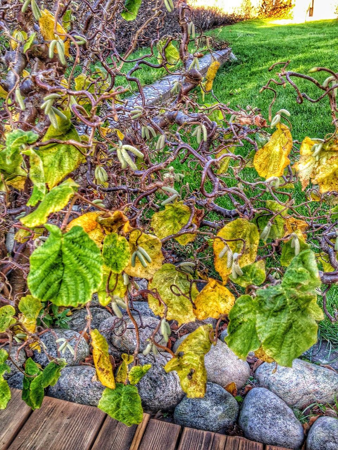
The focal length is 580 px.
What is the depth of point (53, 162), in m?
0.82
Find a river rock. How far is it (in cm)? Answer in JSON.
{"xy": [222, 365], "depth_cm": 132.9}
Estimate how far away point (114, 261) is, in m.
0.78
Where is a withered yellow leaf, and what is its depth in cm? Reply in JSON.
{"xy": [192, 362], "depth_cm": 91.5}
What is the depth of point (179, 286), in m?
0.91
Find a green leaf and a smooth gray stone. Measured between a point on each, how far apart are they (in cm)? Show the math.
Green leaf: at (66, 267), depth ≈ 72.9 cm
Smooth gray stone: at (208, 411), depth ≈ 121.8 cm
Offset across the image ≈ 39.8 cm
Depth offset = 121.8 - 72.9 = 48.9 cm
Distance = √(offset across the image² + depth offset²) = √(39.8² + 48.9²) = 63.0 cm
